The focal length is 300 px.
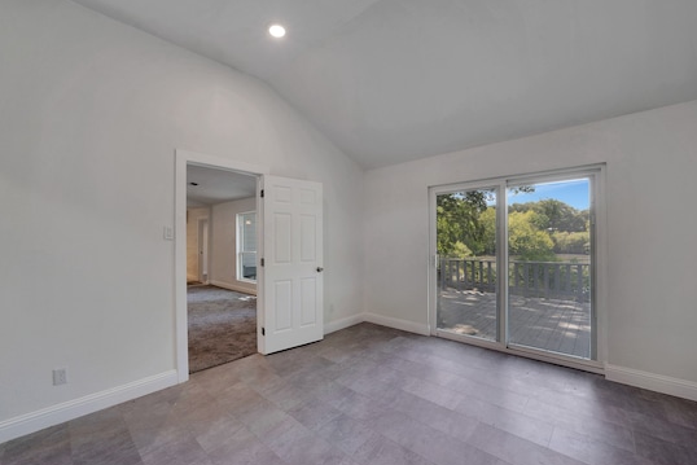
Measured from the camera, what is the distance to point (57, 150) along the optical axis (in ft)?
6.58

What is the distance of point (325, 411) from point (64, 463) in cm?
160

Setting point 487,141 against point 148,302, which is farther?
point 487,141

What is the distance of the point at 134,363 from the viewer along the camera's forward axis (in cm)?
229

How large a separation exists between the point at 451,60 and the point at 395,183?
5.91ft

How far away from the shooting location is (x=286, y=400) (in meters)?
2.30

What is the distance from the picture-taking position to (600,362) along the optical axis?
9.47 ft

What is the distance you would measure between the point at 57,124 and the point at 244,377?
2.48 metres

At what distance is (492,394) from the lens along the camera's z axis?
2468mm

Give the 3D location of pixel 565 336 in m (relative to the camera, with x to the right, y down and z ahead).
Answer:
(2.32, 1.13, 3.30)

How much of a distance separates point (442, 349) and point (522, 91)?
275cm

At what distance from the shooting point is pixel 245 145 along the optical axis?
3.13 metres

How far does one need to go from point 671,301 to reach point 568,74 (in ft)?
6.69

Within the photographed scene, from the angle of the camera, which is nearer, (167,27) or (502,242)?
(167,27)

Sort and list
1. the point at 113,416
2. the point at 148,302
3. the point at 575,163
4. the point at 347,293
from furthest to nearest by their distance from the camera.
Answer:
1. the point at 347,293
2. the point at 575,163
3. the point at 148,302
4. the point at 113,416

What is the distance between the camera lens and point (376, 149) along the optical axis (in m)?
4.10

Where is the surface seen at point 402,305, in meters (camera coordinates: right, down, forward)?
(0.74, 1.03, 4.18)

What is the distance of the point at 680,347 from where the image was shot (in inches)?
99.3

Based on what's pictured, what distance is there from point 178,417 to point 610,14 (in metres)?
4.11

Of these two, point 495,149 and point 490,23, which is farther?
point 495,149

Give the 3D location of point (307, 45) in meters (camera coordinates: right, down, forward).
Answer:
(-0.40, -1.74, 2.81)

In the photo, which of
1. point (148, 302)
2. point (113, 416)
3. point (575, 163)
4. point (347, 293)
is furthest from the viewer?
point (347, 293)

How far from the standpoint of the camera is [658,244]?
263 centimetres
